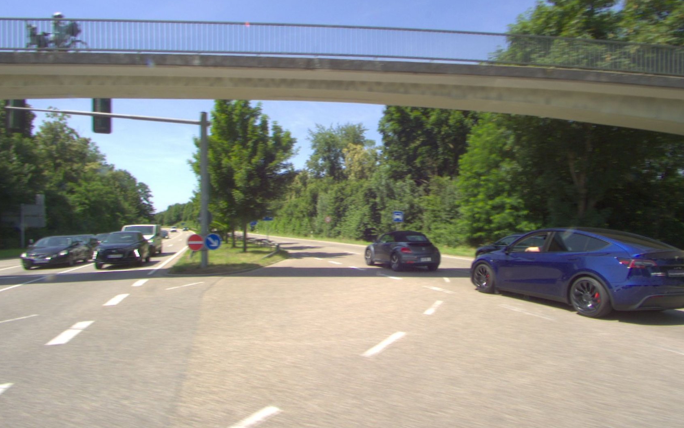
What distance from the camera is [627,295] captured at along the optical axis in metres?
6.46

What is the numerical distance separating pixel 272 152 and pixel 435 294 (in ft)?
48.5

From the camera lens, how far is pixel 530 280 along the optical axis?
27.6ft

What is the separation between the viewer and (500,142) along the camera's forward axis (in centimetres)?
2538

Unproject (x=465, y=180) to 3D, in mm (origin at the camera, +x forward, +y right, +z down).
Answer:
(26628, 8249, -2147)

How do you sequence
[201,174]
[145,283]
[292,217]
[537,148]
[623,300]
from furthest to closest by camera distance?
[292,217], [201,174], [537,148], [145,283], [623,300]

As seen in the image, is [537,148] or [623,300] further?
[537,148]

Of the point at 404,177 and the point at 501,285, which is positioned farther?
the point at 404,177

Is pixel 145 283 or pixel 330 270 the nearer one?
pixel 145 283

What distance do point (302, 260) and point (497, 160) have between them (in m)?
14.6

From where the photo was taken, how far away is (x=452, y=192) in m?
29.7

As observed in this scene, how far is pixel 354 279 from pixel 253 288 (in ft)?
11.0

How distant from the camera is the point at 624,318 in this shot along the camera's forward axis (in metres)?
7.06

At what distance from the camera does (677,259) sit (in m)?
6.31

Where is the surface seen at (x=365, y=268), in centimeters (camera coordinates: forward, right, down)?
(1591, 94, 210)

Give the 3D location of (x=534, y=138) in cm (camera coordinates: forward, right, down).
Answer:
(2130, 1029, -385)

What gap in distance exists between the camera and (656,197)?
2928 cm

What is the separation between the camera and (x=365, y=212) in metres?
42.7

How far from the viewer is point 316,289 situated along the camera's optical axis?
10150 mm

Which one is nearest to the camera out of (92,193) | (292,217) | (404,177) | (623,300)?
(623,300)

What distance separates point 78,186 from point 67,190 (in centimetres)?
150

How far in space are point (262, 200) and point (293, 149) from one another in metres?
4.02

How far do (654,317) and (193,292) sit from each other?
954 cm
